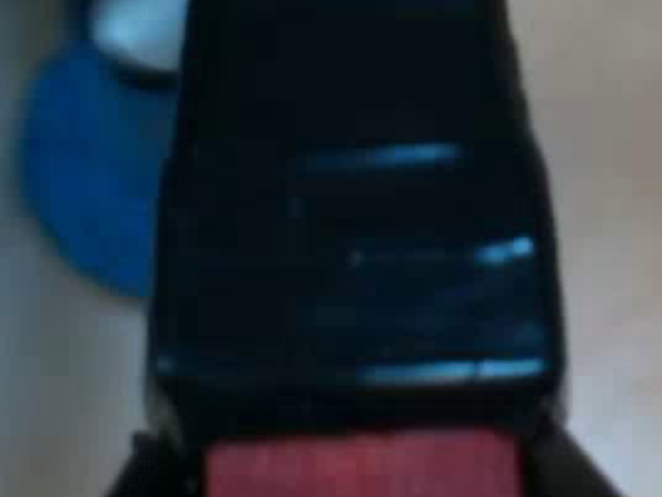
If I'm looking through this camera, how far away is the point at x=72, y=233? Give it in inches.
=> 9.4 in.
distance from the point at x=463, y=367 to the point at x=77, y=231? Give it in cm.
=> 15.4 cm.
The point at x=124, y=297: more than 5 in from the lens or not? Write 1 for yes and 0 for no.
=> 1
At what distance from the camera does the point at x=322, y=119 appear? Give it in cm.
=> 9.9 cm.
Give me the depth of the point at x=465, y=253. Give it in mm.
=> 94 mm.
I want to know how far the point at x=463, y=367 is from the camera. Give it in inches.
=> 3.6 in.
